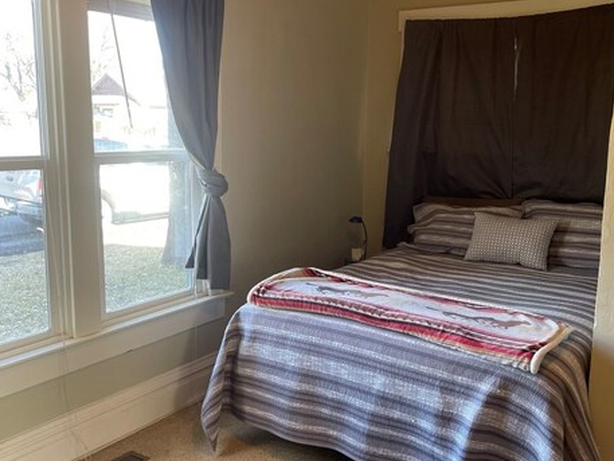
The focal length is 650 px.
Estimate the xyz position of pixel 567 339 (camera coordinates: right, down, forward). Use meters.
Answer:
(0.90, 0.37, 2.20)

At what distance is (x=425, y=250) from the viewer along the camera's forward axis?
372cm

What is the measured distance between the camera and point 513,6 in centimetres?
380

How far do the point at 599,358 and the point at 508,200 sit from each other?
1816 mm

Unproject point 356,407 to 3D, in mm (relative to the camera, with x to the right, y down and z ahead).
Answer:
(182, 648, 2362)

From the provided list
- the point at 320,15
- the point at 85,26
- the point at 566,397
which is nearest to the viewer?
the point at 566,397

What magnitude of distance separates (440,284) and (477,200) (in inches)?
44.5

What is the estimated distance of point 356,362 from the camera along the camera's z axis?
7.73 ft

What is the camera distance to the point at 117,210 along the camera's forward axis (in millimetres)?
2800

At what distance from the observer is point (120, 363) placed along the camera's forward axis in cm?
281

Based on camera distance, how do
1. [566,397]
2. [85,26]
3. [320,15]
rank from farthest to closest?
[320,15]
[85,26]
[566,397]

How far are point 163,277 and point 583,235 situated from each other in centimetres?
211

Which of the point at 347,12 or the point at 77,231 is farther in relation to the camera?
the point at 347,12

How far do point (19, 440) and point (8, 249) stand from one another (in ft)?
2.32

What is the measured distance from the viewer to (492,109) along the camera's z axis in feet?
12.7

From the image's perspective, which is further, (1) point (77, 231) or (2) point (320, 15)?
(2) point (320, 15)

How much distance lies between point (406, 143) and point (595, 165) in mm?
1120

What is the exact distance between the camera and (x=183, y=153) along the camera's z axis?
3.05 meters

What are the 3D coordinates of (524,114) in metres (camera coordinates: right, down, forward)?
(1.27, -0.68, 3.77)

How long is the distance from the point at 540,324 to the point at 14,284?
1908 millimetres

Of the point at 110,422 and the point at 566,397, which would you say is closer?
the point at 566,397

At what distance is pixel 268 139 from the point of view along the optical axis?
3486mm

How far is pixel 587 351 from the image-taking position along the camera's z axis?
7.20 ft
